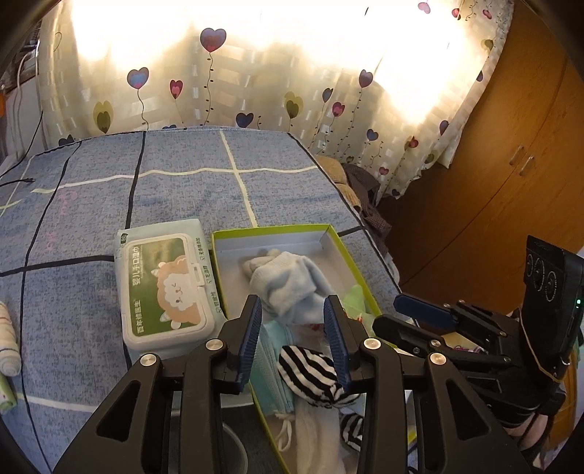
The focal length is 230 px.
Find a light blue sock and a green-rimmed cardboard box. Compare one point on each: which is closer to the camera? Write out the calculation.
Light blue sock: at (288, 281), depth ≈ 19.1 cm
Green-rimmed cardboard box: at (270, 230), depth ≈ 25.4 cm
Comparison: 19.1 < 25.4
Answer: light blue sock
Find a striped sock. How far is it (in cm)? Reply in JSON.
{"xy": [307, 376], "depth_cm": 14.9}
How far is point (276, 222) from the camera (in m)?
0.308
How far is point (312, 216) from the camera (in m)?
0.336
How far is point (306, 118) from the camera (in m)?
0.545
